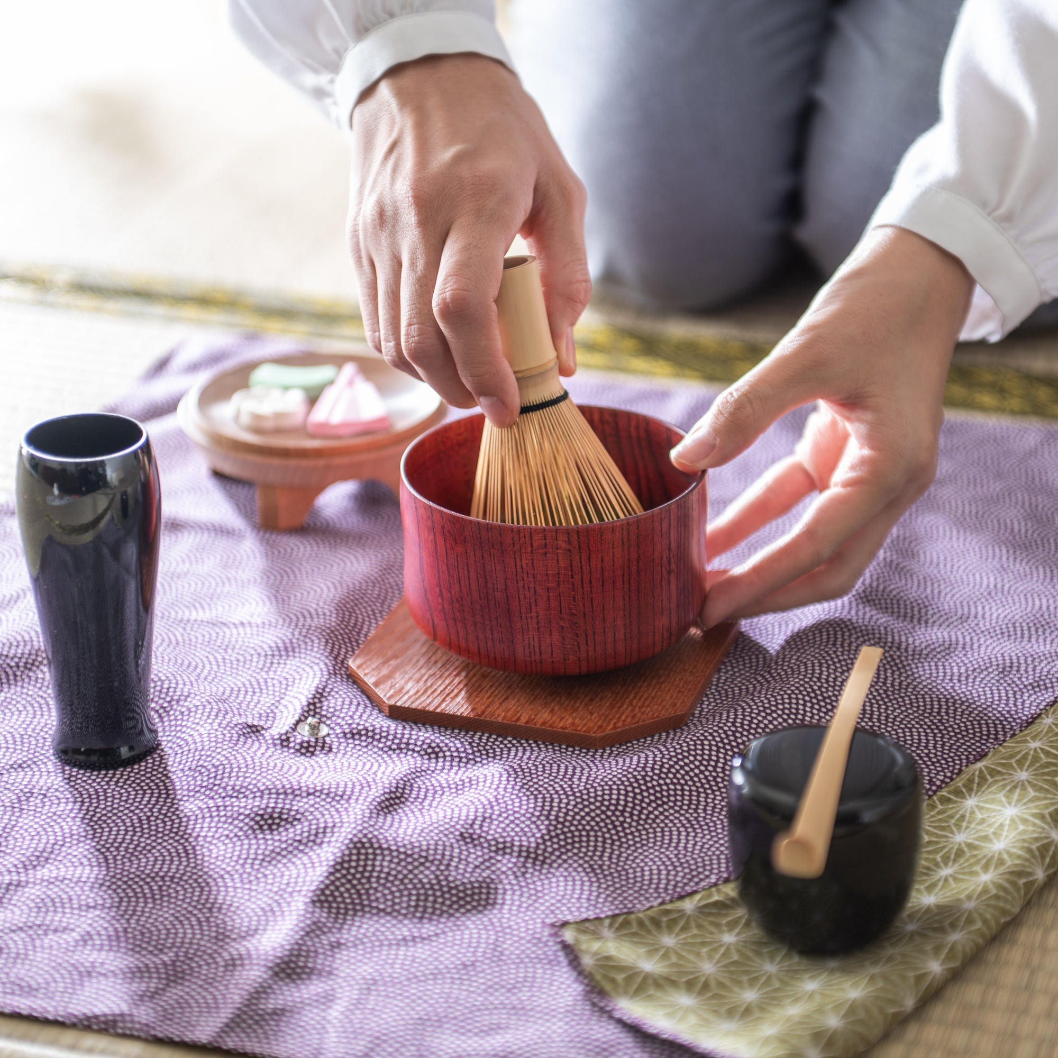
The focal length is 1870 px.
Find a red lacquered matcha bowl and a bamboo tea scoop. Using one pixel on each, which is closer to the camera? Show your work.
Red lacquered matcha bowl: at (554, 564), depth ≈ 65.3 cm
Bamboo tea scoop: at (824, 780), depth ≈ 54.4 cm
Depths: 54.4 < 65.3
Closer to the camera: bamboo tea scoop
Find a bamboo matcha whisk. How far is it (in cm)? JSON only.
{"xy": [541, 430], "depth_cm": 68.5}
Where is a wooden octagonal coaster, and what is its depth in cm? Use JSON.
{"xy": [536, 697], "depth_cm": 69.4}
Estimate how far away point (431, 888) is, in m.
0.620
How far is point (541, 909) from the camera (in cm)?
61.0
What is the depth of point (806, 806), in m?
0.538
